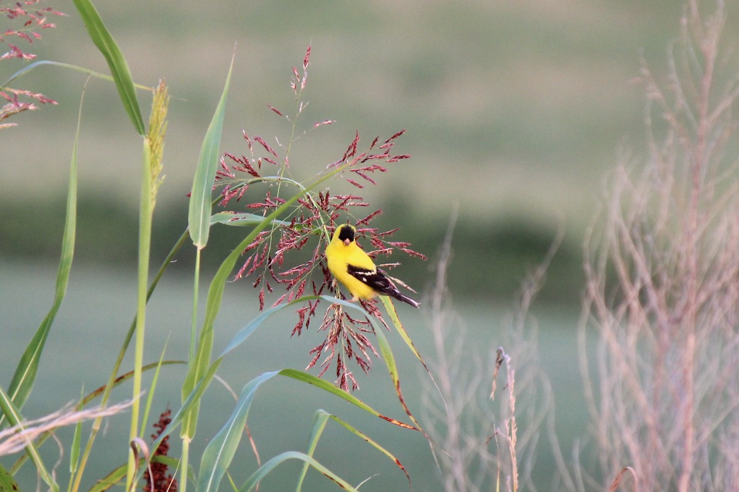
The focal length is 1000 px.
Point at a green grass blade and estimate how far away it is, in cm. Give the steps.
Pixel: (59, 294)
Edges: (21, 407), (81, 101)
Span in pixels = √((81 - 21)² + (407 - 101)²) = 312 px
True span ≈ 28.0 cm
Distance = focal length · true span / span in pixels = 1000 · 28.0 / 312 = 89.7 cm
